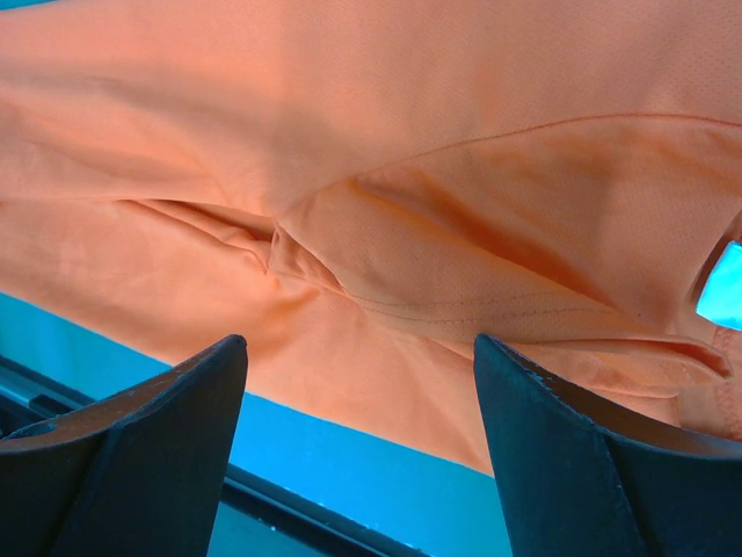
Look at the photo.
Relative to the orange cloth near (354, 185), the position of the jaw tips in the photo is lower.
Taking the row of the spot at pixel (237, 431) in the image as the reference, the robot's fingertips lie above it.
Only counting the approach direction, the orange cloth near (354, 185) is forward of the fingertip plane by 0.08 meters.
